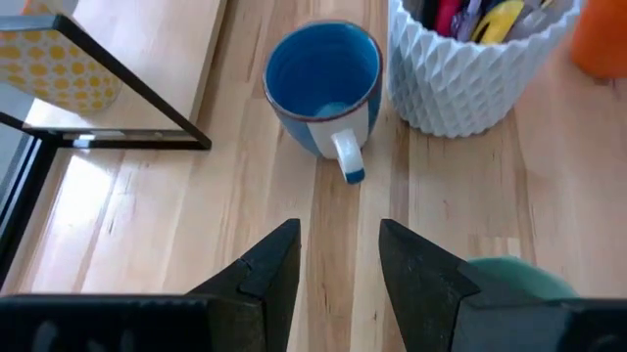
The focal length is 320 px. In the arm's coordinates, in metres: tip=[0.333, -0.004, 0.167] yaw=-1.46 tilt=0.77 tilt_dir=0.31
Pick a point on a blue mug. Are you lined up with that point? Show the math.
Blue mug: at (323, 83)
Spot straight below the gripper: (368, 281)
Offset right in the image ≈ -0.026 m
Offset up in the image ≈ 0.164 m
Image right, in the arm's axes = (cos(yaw), sin(yaw)) = (cos(-1.46), sin(-1.46)) = (0.111, -0.994)
Image up, in the arm's axes = (-sin(yaw), cos(yaw)) = (0.994, 0.111)
Move = offset right * image right + offset up * image up = -0.026 * (0.111, -0.994) + 0.164 * (0.994, 0.111) = (0.160, 0.044) m
New position = tip + move = (0.333, -0.004) + (0.160, 0.044) = (0.493, 0.040) m
Distance to move = sqrt(0.160^2 + 0.044^2) = 0.166 m
Lined up (within 0.02 m)? 0.166 >= 0.02, so no
